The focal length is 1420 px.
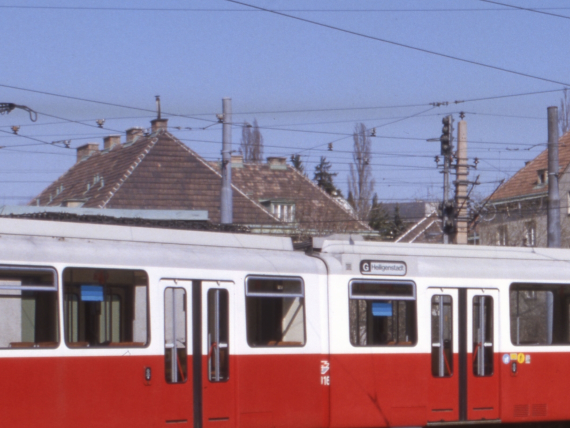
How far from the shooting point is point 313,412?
1880 centimetres

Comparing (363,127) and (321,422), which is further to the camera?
(363,127)

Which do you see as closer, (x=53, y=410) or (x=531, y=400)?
(x=53, y=410)

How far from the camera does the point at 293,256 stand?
18923mm

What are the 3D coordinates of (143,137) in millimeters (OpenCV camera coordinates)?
(-5848, -3154, 58520)

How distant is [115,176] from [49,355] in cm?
4069

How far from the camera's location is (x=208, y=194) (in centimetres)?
5668

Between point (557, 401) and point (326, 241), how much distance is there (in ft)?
15.5

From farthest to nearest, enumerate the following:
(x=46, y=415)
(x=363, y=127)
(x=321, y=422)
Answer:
(x=363, y=127) → (x=321, y=422) → (x=46, y=415)

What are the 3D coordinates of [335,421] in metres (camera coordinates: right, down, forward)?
(0.67, 2.78, 19.03)

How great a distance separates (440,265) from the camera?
2028cm

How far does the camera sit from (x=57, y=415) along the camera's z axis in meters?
15.9

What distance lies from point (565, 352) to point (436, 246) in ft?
9.04

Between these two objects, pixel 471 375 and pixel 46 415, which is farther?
pixel 471 375

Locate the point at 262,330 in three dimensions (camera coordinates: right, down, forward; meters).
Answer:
(-0.29, 1.50, 18.25)

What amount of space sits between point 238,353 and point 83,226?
104 inches

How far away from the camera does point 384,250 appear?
19750mm

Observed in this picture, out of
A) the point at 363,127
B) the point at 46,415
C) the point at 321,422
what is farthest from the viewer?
the point at 363,127

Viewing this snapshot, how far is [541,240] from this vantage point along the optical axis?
66547 mm

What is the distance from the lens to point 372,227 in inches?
2717

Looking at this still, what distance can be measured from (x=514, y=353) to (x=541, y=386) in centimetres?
74

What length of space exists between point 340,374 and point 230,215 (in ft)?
45.3

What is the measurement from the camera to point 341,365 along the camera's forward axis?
1909 centimetres
